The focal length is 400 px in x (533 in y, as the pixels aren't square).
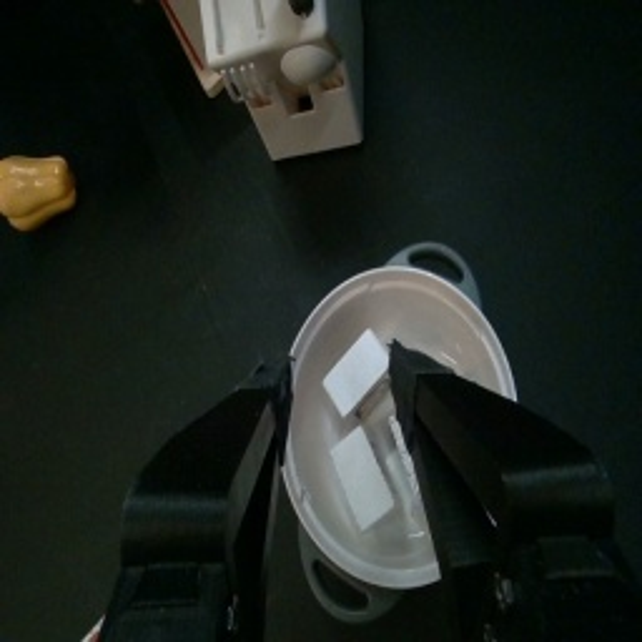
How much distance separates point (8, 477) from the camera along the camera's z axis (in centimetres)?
29.0

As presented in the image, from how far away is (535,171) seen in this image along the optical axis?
24.5 cm

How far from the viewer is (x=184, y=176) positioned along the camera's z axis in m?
0.325

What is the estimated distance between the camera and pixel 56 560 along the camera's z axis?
0.261 meters

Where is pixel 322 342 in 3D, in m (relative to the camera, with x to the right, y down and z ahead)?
(-0.001, 0.009, 0.215)

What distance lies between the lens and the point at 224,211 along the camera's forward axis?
30.3 centimetres

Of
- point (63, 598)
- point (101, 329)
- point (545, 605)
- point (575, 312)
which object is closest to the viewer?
point (545, 605)

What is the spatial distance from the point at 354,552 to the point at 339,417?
0.054m

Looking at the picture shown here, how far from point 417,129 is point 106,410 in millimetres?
268

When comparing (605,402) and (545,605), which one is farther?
(605,402)

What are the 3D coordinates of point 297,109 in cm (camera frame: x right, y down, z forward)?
(-1.7, -10.3, 25.8)

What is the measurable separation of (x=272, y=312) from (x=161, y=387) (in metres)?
0.088

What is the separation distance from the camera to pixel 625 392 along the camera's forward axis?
201 millimetres

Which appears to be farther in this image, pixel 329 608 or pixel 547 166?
pixel 547 166

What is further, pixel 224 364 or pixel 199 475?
pixel 224 364

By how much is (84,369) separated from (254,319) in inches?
5.56

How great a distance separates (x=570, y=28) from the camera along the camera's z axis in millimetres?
266

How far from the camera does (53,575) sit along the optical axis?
0.258m

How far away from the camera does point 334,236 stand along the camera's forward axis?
271mm

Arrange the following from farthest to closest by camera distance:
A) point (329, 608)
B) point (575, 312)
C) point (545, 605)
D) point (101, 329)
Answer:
1. point (101, 329)
2. point (575, 312)
3. point (329, 608)
4. point (545, 605)

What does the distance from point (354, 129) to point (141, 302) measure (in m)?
0.186

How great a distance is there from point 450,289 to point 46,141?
40.8 centimetres

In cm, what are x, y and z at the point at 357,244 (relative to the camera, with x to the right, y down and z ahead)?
(2.3, -3.7, 26.4)
